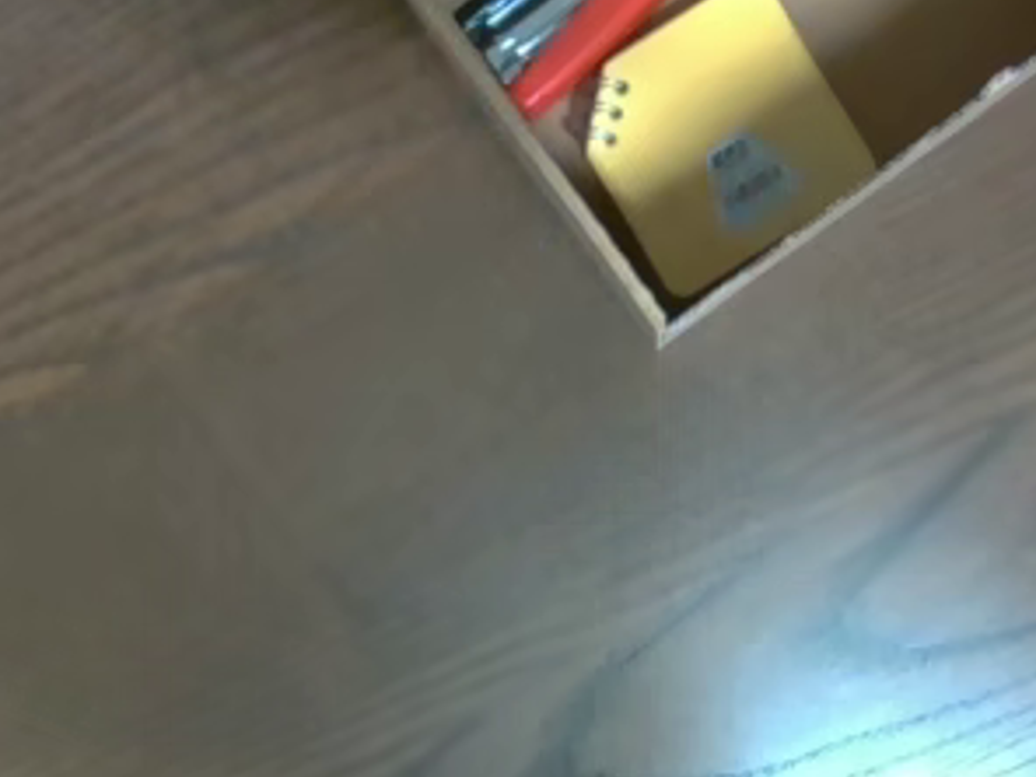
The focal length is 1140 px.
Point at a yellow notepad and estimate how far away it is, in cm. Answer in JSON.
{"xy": [729, 155], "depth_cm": 37.5}
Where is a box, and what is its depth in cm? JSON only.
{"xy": [946, 8], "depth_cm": 37.5}
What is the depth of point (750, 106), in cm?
37.3
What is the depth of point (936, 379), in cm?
39.3
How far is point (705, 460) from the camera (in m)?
0.403
